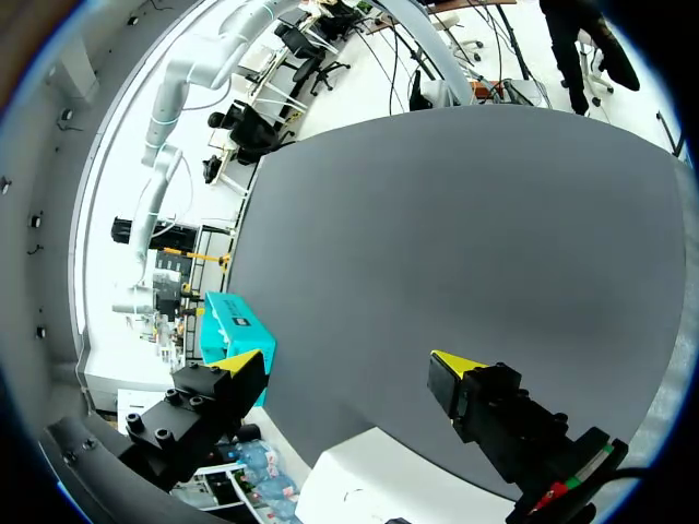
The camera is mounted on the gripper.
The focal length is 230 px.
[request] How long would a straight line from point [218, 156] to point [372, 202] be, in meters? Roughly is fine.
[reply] I'd say 3.0 m.
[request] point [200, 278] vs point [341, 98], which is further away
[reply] Probably point [200, 278].
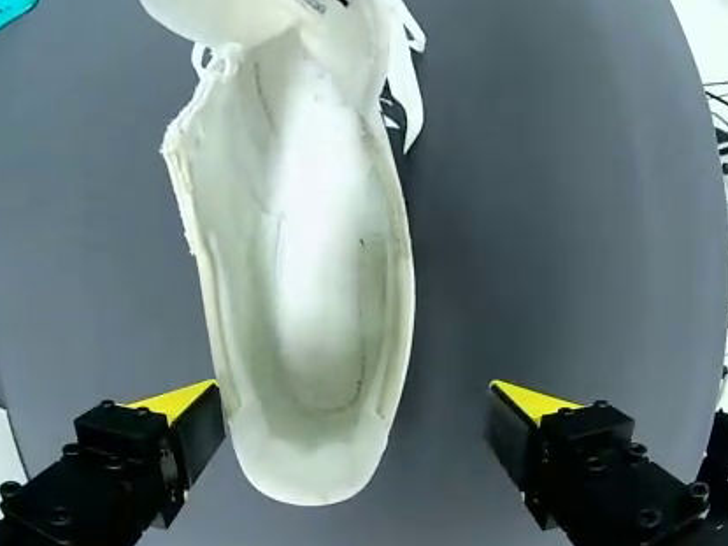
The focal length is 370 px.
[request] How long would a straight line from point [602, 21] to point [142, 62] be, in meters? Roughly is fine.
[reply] I'd say 0.4 m.
